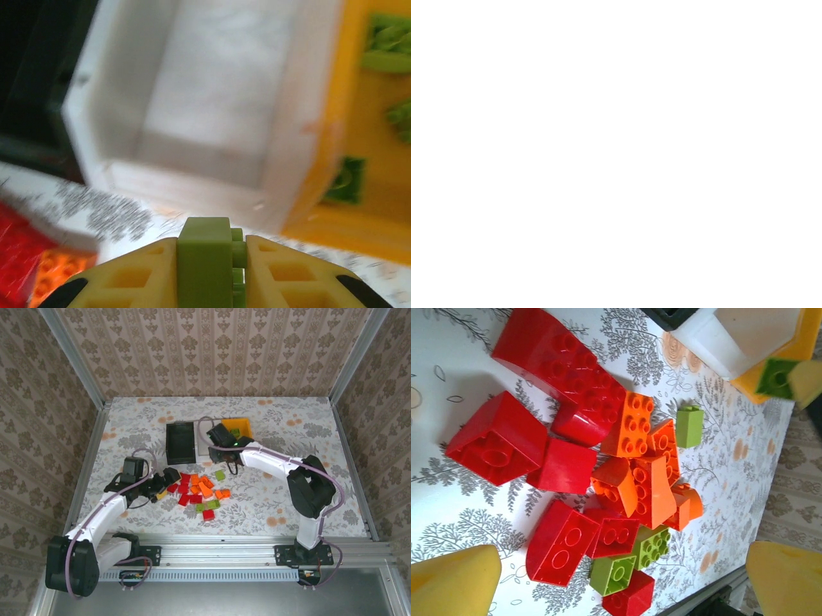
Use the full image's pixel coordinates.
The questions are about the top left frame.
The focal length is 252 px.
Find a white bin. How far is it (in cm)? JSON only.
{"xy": [173, 183], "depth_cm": 14.9}
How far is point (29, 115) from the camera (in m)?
0.20
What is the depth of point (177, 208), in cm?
15.8
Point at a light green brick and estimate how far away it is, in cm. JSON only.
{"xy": [204, 246], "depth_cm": 8.4}
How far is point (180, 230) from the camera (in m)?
0.18
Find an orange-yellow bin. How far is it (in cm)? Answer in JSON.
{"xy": [335, 128], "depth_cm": 10.9}
